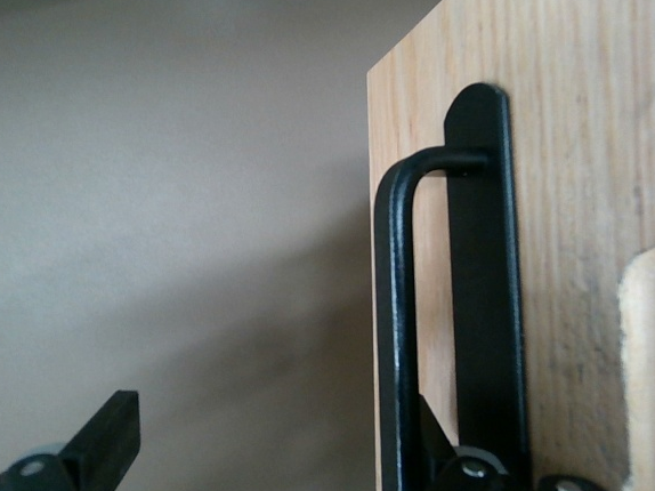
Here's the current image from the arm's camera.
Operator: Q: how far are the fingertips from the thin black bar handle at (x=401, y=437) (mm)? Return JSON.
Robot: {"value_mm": 63}
